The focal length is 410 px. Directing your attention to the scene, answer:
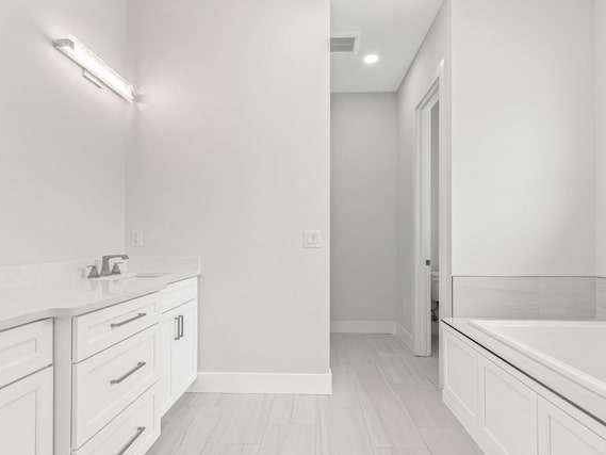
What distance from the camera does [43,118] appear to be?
1.93 meters

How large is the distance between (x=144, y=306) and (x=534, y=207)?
2.36m

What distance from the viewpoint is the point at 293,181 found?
2.72m

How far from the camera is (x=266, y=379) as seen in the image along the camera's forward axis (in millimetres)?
2689

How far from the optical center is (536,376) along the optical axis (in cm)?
158

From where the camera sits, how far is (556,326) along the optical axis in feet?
7.75

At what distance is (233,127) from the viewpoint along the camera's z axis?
274 centimetres

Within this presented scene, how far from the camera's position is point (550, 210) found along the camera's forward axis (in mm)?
2630

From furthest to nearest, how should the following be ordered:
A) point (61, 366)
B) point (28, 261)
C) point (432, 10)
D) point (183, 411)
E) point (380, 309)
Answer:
point (380, 309), point (432, 10), point (183, 411), point (28, 261), point (61, 366)

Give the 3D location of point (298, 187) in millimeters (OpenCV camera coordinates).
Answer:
(-29, -267, 2721)

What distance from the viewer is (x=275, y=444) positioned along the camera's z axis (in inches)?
80.3

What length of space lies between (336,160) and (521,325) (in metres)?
2.74

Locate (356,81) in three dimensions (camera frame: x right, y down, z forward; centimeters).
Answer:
(55, -151, 427)

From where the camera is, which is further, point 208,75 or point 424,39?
point 424,39

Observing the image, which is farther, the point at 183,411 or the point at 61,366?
the point at 183,411

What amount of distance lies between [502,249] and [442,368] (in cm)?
86

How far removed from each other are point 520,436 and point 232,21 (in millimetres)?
2814

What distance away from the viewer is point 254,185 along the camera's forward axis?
2.73 meters

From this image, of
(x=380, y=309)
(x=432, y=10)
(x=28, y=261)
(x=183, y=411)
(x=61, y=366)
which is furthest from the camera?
(x=380, y=309)

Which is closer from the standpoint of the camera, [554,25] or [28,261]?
[28,261]

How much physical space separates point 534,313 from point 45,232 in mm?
2809

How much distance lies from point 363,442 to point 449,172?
168cm

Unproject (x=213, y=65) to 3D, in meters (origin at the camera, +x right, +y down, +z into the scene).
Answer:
(-0.60, -1.09, 2.76)
